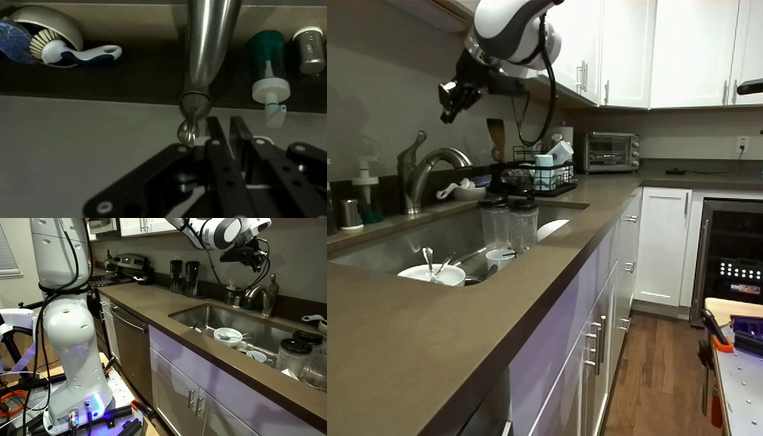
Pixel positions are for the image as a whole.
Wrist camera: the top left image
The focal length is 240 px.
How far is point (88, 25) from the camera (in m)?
0.447
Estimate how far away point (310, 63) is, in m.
0.386
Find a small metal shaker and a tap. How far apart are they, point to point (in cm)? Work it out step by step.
Small metal shaker: pixel (311, 50), depth ≈ 39.0 cm
Tap: pixel (212, 34), depth ≈ 18.9 cm
Gap across the image ≈ 18.8 cm
Depth gap = 39.0 - 18.9 = 20.1 cm
Distance = √(gap across the image² + depth gap²) = √(18.8² + 20.1²) = 27.5 cm
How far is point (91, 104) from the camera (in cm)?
49.5
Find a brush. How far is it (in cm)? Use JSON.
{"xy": [80, 54], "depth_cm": 44.2}
